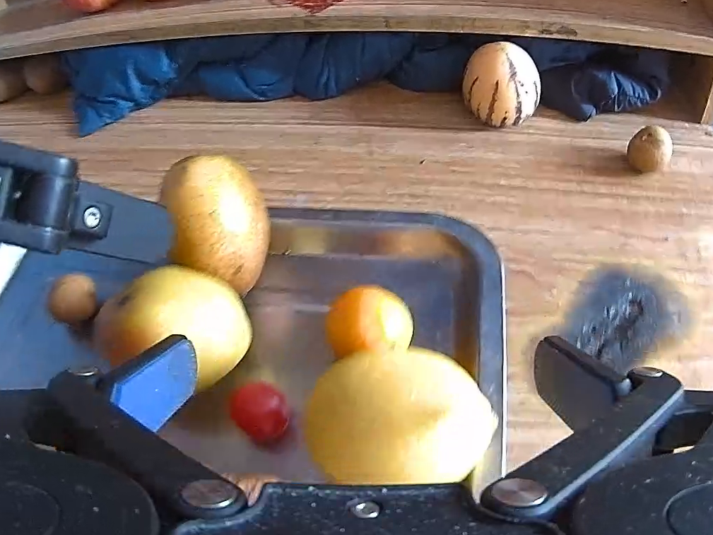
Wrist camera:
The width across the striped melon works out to 4.9 cm.
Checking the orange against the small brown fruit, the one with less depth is the orange.
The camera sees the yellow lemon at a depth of 15.4 cm.
